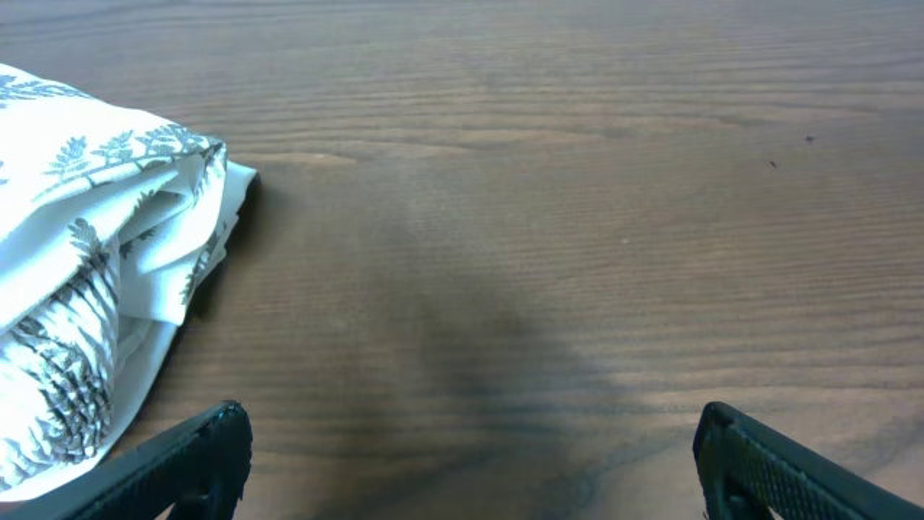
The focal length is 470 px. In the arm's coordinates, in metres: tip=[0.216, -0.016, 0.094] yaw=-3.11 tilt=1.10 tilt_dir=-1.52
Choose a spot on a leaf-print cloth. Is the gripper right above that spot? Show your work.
Leaf-print cloth: pixel (123, 187)
Where the gripper would land: (468, 512)
Error right in the image ≈ -0.118 m
Error up in the image ≈ 0.085 m
Image right, in the arm's axes = (cos(yaw), sin(yaw)) = (cos(-3.11), sin(-3.11)) = (-1.000, -0.032)
Image up, in the arm's axes = (-sin(yaw), cos(yaw)) = (0.032, -1.000)
Move = error right * image right + error up * image up = -0.118 * (-1.000, -0.032) + 0.085 * (0.032, -1.000) = (0.121, -0.081) m
New position = tip + move = (0.216, -0.016) + (0.121, -0.081) = (0.337, -0.097) m
Distance to move = sqrt(0.121^2 + (-0.081)^2) = 0.146 m
Lined up (within 0.02 m)? 0.146 >= 0.02, so no
